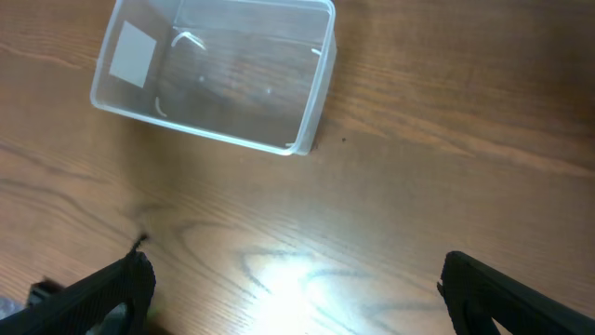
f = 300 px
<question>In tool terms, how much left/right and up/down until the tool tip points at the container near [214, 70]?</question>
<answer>left: 13.1 centimetres; up: 1.1 centimetres</answer>
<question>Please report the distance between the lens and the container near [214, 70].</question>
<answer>roughly 48.0 centimetres</answer>
